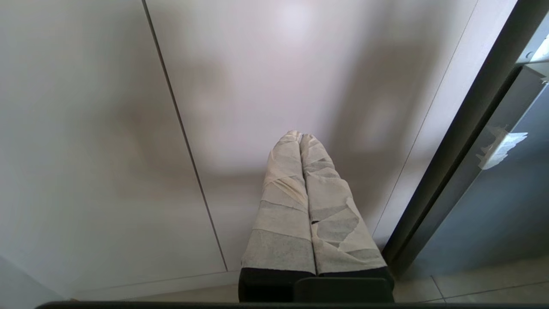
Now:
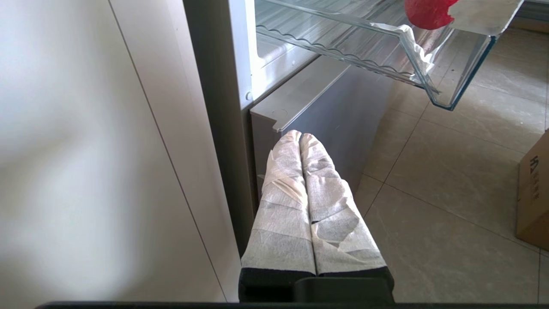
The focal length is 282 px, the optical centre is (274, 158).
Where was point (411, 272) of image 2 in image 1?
[498, 282]
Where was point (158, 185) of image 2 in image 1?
[344, 91]
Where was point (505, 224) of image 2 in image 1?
out of view
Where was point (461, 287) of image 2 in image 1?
out of view
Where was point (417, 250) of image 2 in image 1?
[510, 265]
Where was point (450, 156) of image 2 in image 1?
out of view
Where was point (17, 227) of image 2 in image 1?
[272, 88]
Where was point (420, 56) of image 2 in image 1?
out of view
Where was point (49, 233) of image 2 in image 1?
[281, 99]
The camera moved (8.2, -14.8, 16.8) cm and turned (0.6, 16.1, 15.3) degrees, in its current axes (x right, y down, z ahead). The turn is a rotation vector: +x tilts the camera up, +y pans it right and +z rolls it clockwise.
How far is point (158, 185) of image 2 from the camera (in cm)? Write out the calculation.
Match in image 1: (344, 91)
Lens distortion: small
Without the rotation = (344, 91) rotated by (-0.6, -16.1, -15.3) degrees = (245, 90)
Shift in y = 90 - 185 = -95 px
Pixels from centre = 90 - 158 = -68 px
Depth = (focal length * move down - pixels from centre * move ahead) / shift = (282 * (-14.8) - (-68) * 16.8) / (-95) = (-4173.6 - (-1142.4)) / (-95) = -3031.2 / (-95) = 31.9 cm
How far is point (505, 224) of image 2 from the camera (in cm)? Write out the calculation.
Match in image 1: out of view, so can't triangulate
Depth: about 111.3 cm
